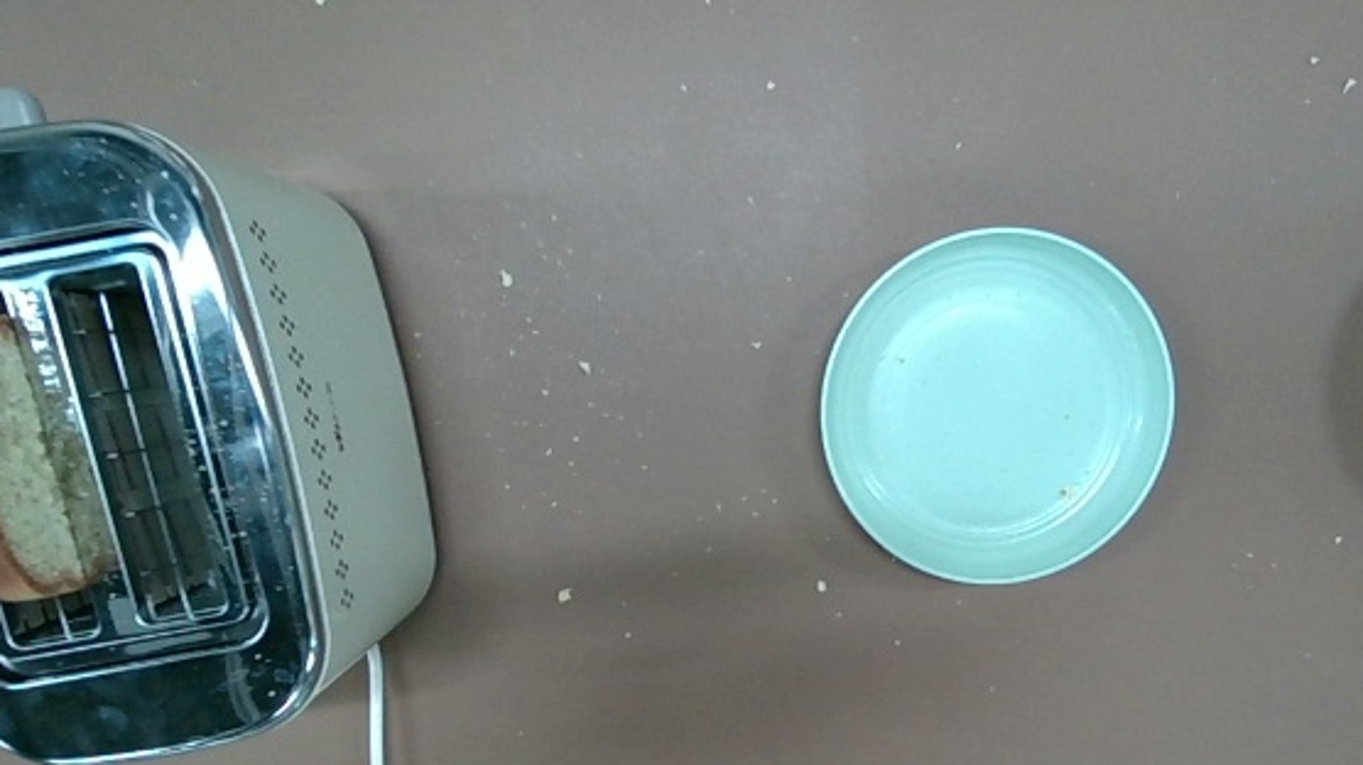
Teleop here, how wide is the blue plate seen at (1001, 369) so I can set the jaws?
19.8 cm
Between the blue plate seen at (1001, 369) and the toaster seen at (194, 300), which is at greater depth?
the blue plate
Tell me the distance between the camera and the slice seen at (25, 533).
33.9 cm
